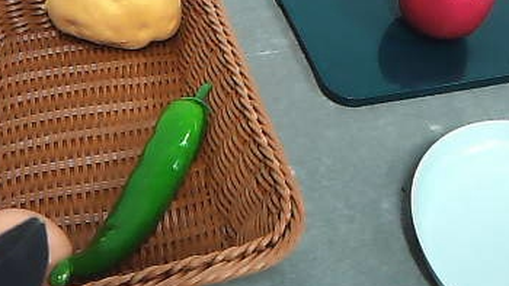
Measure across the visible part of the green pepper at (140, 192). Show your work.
Real size ≈ 2.8 cm
Edges: (126, 182), (166, 210)
Size in pixels = √((166 - 126)² + (210 - 182)²) = 49 px
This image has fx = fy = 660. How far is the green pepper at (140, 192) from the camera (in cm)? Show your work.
Depth = focal length · real size / size in pixels = 660 · 2.8 / 49 = 37.7 cm
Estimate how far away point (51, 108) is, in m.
0.456
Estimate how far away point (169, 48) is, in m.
0.513
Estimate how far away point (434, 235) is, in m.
0.428
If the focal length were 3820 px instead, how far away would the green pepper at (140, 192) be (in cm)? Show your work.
Depth = focal length · real size / size in pixels = 3820 · 2.8 / 49 = 218.3 cm
